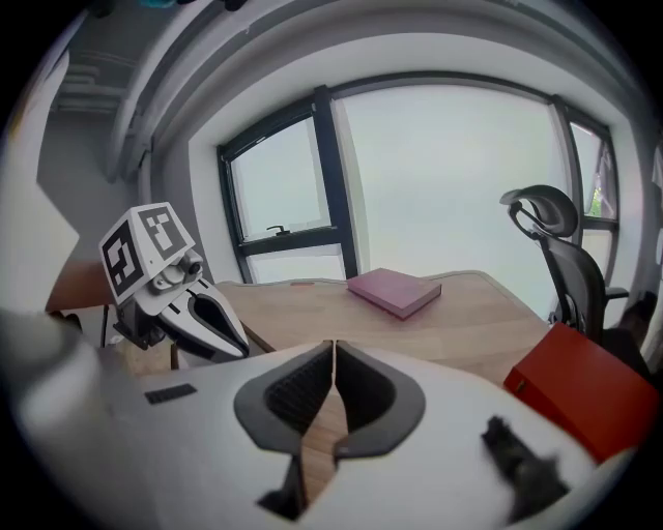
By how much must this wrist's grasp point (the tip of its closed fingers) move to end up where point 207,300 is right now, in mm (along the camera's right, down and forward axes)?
(-150, -7, 54)

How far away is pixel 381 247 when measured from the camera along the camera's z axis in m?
0.913

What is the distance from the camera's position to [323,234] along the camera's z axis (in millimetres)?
923

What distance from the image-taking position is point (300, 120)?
2.467ft

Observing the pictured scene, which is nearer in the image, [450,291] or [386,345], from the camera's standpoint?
[386,345]

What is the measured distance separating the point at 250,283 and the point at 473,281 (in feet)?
4.728

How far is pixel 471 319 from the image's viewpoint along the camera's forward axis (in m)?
0.253

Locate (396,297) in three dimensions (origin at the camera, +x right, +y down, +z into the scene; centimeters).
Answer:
(14.7, 8.0, 35.2)

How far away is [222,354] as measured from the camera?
0.131 m

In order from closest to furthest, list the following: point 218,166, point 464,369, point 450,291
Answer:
point 464,369, point 450,291, point 218,166

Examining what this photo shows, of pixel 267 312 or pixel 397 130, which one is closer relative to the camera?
pixel 267 312

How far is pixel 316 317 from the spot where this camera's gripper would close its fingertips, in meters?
0.298

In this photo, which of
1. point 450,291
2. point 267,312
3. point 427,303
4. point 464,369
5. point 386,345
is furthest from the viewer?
point 267,312

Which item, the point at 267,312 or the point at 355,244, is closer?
the point at 267,312

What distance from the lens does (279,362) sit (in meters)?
0.070

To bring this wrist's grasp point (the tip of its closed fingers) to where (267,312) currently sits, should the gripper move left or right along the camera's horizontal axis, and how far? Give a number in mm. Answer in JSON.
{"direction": "left", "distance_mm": 198}

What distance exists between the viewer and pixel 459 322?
259mm

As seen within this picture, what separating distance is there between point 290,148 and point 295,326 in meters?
1.054

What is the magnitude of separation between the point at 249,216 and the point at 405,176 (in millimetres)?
1146

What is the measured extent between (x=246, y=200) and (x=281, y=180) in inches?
14.62

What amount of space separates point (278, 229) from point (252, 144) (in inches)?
26.22

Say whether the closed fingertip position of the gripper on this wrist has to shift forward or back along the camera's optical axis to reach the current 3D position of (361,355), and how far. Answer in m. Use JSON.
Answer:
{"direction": "back", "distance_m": 0.024}

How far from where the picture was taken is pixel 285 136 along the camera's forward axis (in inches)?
32.96

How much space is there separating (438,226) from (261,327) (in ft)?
3.131

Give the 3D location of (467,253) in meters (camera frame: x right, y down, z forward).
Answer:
(0.788, -0.065, 0.757)

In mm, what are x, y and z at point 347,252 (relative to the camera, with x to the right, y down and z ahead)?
(77, -69, 882)

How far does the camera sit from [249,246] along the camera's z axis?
1.154 m
